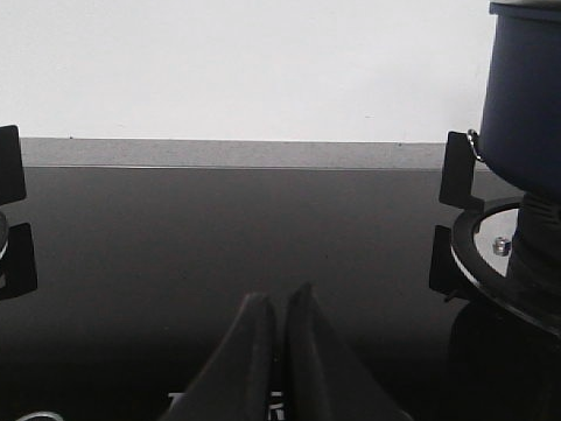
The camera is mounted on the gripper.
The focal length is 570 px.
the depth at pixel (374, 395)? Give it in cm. 8.0 cm.
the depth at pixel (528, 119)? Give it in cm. 26.5 cm.
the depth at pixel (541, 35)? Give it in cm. 24.7 cm.
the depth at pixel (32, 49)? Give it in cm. 51.8 cm.
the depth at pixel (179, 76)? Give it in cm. 53.4 cm.
